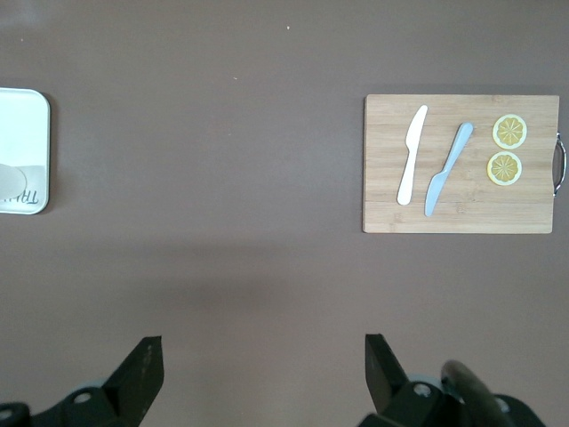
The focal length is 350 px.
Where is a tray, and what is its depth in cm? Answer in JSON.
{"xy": [23, 124], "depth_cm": 60.4}
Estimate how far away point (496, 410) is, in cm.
9.2
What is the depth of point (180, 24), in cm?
59.9
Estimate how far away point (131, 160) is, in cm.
61.3
